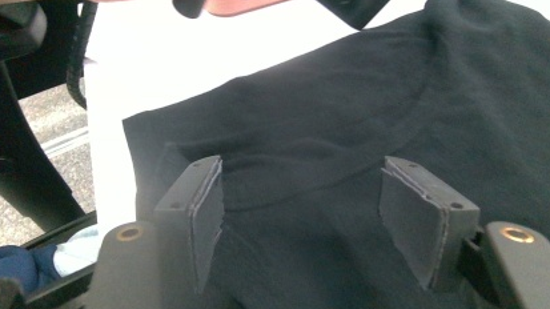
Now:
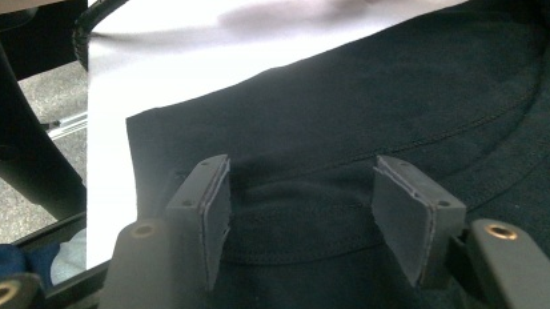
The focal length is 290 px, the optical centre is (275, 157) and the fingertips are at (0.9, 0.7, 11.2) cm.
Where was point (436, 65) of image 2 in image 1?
[359, 70]
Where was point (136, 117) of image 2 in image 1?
[131, 119]
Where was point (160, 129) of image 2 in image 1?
[154, 130]
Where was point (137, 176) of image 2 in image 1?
[137, 174]
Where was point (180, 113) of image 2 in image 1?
[170, 115]
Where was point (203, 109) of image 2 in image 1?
[190, 110]
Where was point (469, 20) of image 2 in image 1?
[386, 36]
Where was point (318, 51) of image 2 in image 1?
[273, 63]
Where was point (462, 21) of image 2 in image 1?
[381, 37]
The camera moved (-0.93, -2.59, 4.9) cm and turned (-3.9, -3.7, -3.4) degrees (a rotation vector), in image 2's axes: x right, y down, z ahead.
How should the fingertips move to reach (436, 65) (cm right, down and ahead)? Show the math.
In image 1: (359, 70)
Lens distortion: small
Corrected for the turn = (359, 70) rotated by (3.9, 3.7, 3.4) degrees = (388, 52)
Shift in x = 388 − 436 = -48 px
Pixels from centre = 388 − 275 = 113 px
Depth = (focal length × move right − pixels from centre × move ahead) ÷ shift = (290 × (-0.93) − 113 × 4.9) ÷ (-48) = (-269.7 − 553.7) ÷ (-48) = -823.4 ÷ (-48) = 17.2 cm
Right of the camera = (x − centre x) × depth ÷ focal length = (436 − 275) × 17.2 ÷ 290 = 9.5 cm
Down from the camera = (y − centre y) × depth ÷ focal length = (65 − 157) × 17.2 ÷ 290 = -5.5 cm
Offset = (right, down, depth) − fingertips = (9.5, -5.5, 17.2) − (0.9, 0.7, 11.2) = (8.6, -6.2, 6.0) cm
Would the fingertips close on that exact spot? no
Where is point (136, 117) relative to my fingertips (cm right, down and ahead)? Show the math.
In image 1: (131, 119)
Lens distortion: small
Corrected for the turn = (131, 119) rotated by (3.9, 3.7, 3.4) degrees = (155, 92)
Shift in y = 92 − 117 = -25 px
Pixels from centre = 92 − 157 = -65 px
Depth = (focal length × move down − pixels from centre × move ahead) ÷ shift = (290 × (-2.59) − (-65) × 4.9) ÷ (-25) = (-751.1 − (-318.5)) ÷ (-25) = -432.6 ÷ (-25) = 17.3 cm
Right of the camera = (x − centre x) × depth ÷ focal length = (136 − 275) × 17.3 ÷ 290 = -8.3 cm
Down from the camera = (y − centre y) × depth ÷ focal length = (117 − 157) × 17.3 ÷ 290 = -2.4 cm
Offset = (right, down, depth) − fingertips = (-8.3, -2.4, 17.3) − (0.9, 0.7, 11.2) = (-9.2, -3.1, 6.1) cm
Would the fingertips close on that exact spot? no
